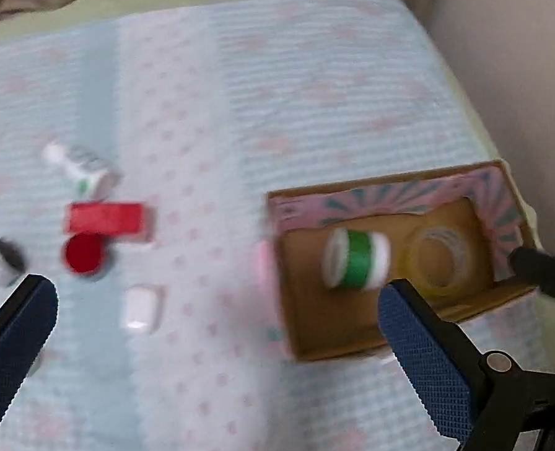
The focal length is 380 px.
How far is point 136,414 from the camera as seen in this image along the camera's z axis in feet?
1.282

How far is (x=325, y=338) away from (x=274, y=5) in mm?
597

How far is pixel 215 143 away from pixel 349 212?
0.212m

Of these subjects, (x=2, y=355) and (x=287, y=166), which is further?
(x=287, y=166)

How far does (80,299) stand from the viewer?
435 mm

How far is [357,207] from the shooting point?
1.547ft

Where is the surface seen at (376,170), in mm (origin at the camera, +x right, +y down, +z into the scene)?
(144, -75, 534)

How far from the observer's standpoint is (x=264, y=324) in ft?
1.476

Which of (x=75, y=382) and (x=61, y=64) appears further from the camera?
(x=61, y=64)

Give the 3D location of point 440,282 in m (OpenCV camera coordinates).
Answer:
(0.217, 0.078, 0.474)

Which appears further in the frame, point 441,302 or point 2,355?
point 441,302

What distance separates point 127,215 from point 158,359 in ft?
0.598

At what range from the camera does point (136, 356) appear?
41.9 centimetres

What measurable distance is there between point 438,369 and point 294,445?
0.378m

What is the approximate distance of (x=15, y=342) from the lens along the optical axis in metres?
0.078

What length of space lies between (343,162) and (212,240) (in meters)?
0.214

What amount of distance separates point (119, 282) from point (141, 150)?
196mm

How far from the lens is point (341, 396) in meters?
0.419

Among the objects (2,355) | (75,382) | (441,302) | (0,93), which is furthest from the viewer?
(0,93)

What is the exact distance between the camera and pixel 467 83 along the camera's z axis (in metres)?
0.798

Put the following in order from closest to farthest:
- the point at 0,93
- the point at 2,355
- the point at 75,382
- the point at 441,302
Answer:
the point at 2,355, the point at 75,382, the point at 441,302, the point at 0,93

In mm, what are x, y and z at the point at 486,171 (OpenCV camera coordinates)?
(283, -63, 456)

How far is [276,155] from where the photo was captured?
533mm
